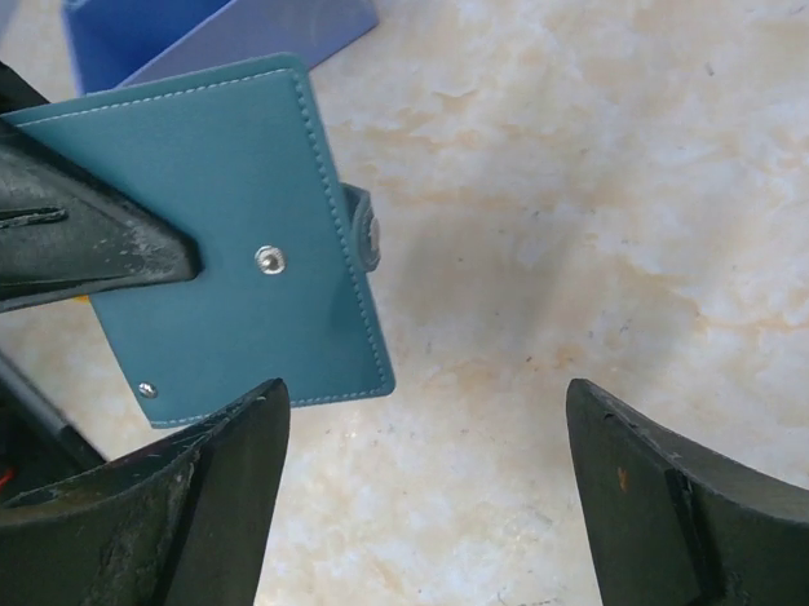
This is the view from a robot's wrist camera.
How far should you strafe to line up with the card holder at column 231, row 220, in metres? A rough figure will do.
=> Left 0.05m
